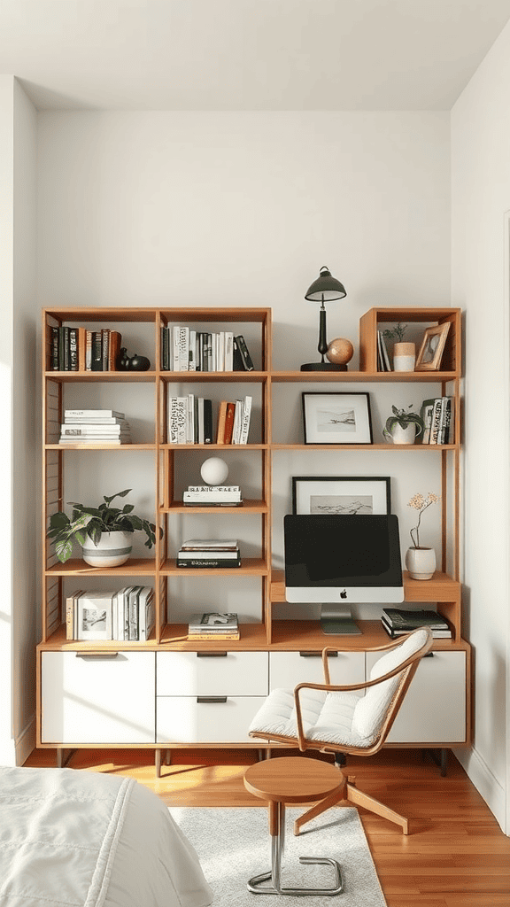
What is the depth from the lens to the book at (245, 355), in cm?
332.6
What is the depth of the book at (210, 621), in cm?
337.5
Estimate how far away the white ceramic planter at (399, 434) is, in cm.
338.5
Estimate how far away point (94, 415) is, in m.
3.320
